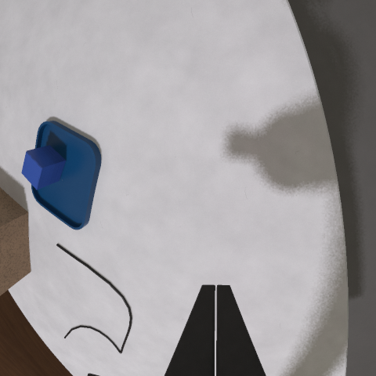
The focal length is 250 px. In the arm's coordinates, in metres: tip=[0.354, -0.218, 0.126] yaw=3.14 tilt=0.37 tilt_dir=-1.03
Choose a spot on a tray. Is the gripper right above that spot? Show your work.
Tray: at (73, 176)
Spot straight below the gripper: (241, 210)
Gap right in the picture ≈ -0.191 m
Gap up in the picture ≈ 0.021 m
Picture right, in the arm's axes = (cos(yaw), sin(yaw)) = (cos(3.14), sin(3.14)) = (-1.000, 0.002)
Picture up, in the arm's axes = (-sin(yaw), cos(yaw)) = (-0.002, -1.000)
Move = gap right · picture right + gap up · picture up = -0.191 · (-1.000, 0.002) + 0.021 · (-0.002, -1.000) = (0.191, -0.021) m
New position = tip + move = (0.354, -0.218) + (0.191, -0.021) = (0.545, -0.239) m
Length of the move = √(0.191² + (-0.021)²) = 0.192 m
Lined up (within 0.02 m)? 0.192 ≥ 0.02, so no
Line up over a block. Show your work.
Block: at (42, 166)
Spot straight below the gripper: (241, 210)
Gap right in the picture ≈ -0.202 m
Gap up in the picture ≈ 0.041 m
Picture right, in the arm's axes = (cos(yaw), sin(yaw)) = (cos(3.14), sin(3.14)) = (-1.000, 0.002)
Picture up, in the arm's axes = (-sin(yaw), cos(yaw)) = (-0.002, -1.000)
Move = gap right · picture right + gap up · picture up = -0.202 · (-1.000, 0.002) + 0.041 · (-0.002, -1.000) = (0.202, -0.041) m
New position = tip + move = (0.354, -0.218) + (0.202, -0.041) = (0.556, -0.259) m
Length of the move = √(0.202² + (-0.041)²) = 0.206 m
Lined up before the move (within 0.02 m)? 0.206 ≥ 0.02, so no
